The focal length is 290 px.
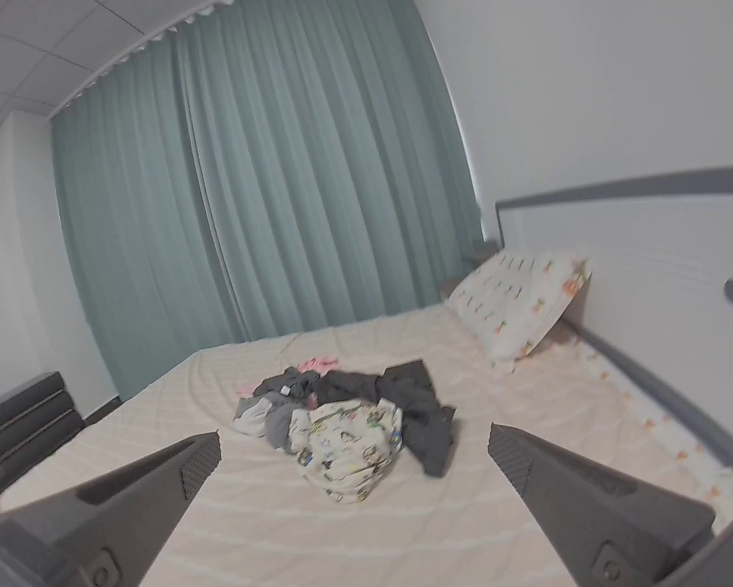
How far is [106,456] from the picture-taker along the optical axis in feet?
2.167

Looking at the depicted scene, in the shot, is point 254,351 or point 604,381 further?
point 254,351

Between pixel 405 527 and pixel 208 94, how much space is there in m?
2.365

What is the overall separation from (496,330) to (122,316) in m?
2.661

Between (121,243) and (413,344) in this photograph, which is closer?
(413,344)

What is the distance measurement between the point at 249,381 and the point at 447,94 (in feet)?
6.292

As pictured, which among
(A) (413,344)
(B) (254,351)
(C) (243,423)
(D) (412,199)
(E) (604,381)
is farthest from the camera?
(D) (412,199)

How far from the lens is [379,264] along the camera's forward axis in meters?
1.789

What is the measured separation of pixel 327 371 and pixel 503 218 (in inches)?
42.21

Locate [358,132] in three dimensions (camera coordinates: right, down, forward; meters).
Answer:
(-0.041, -0.973, 1.600)

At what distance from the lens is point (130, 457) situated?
656mm

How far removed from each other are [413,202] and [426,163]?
0.260m

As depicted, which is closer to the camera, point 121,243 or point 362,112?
point 362,112

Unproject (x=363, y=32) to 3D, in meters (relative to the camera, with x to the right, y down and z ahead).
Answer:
(0.006, -1.673, 1.444)

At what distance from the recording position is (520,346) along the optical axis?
0.771 meters

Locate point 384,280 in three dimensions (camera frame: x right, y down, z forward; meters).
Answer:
(0.113, -0.081, 1.810)

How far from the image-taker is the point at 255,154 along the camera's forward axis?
1651mm

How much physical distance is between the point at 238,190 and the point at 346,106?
868 mm

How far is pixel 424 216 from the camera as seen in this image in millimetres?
1750

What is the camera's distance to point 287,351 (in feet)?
4.515

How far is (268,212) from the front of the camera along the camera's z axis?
1.731 m

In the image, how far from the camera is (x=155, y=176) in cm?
166.3

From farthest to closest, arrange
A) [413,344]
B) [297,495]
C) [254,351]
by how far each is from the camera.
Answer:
[254,351] > [413,344] > [297,495]
